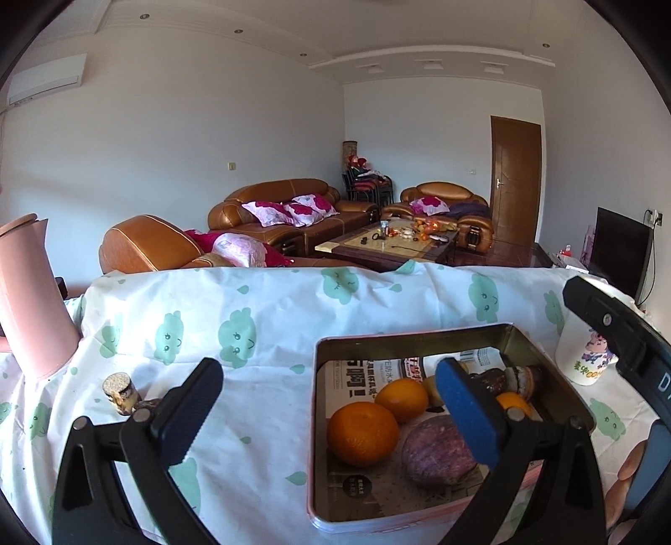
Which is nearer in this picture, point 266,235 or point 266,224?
point 266,235

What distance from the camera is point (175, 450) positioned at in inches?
2.27

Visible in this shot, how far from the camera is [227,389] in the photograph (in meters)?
0.210

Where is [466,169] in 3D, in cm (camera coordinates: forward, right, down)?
(340.3, 224.3, -190.9)

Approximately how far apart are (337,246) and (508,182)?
3.505 m

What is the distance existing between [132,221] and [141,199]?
3.444ft

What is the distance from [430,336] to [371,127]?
473.3cm

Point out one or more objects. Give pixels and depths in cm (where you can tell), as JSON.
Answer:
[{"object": "tin", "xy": [319, 424]}, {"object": "large orange", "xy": [363, 434], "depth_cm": 13.4}, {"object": "pink jug", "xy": [29, 302]}, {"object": "purple fruit", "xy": [436, 451], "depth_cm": 11.0}]

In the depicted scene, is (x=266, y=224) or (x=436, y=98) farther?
(x=436, y=98)

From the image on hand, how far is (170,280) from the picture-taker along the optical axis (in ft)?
0.957

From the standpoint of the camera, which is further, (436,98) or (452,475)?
(436,98)

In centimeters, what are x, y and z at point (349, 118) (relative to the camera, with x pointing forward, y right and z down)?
(401.1, 39.0, -313.6)

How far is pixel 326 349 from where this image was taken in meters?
0.213

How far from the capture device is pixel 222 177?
245.7 cm

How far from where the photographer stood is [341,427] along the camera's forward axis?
142mm

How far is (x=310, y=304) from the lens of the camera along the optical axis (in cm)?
27.0

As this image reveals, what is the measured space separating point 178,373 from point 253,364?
0.276 ft

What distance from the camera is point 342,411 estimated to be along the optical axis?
6.07 inches
